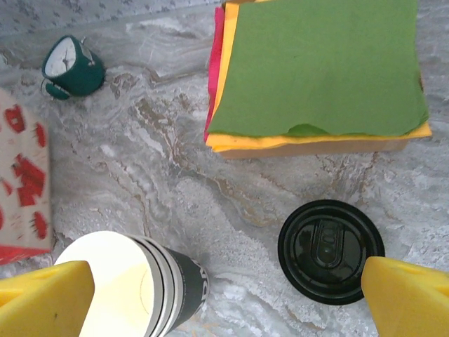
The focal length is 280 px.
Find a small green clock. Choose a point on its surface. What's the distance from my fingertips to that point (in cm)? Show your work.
Where the fingertips would meet: at (228, 272), depth ≈ 9.3 cm
Small green clock: at (71, 69), depth ≈ 41.7 cm
Forward = object depth − fingertip depth = 41.7 − 9.3 = 32.4 cm
Right of the fingertips ≈ -23.8 cm
Down from the fingertips ≈ -18.8 cm
Straight-line distance = √(forward² + right² + down²) = √(32.4² + (-23.8)² + (-18.8)²) = 44.4 cm
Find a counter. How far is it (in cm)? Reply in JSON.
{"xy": [141, 161], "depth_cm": 38.7}
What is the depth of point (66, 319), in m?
0.080
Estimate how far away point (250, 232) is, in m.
0.310
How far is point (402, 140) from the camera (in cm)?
26.7
